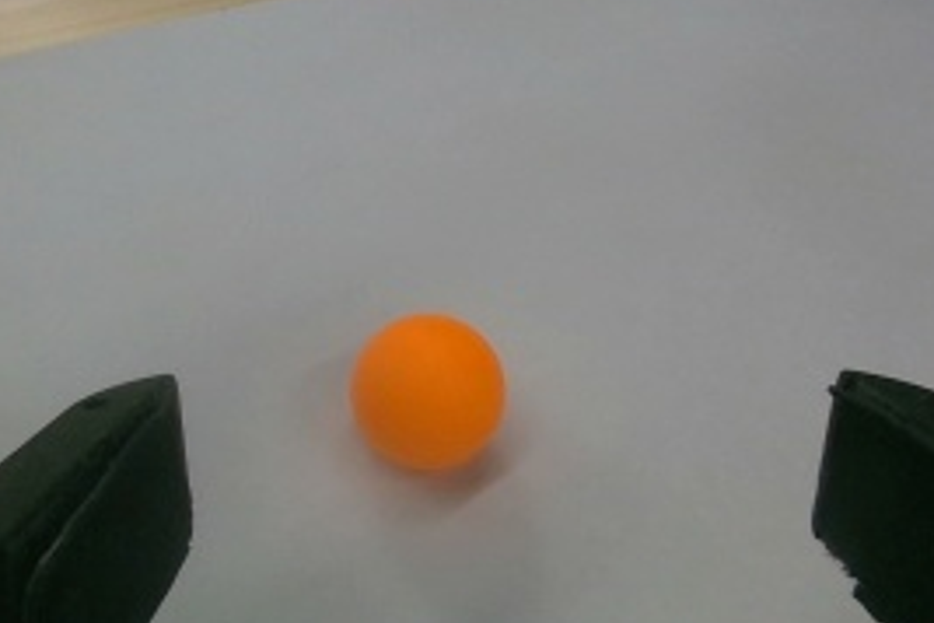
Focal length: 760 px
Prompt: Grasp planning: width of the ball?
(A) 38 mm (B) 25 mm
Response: (A) 38 mm

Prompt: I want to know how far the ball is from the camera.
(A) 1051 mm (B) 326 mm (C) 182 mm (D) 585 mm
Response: (C) 182 mm

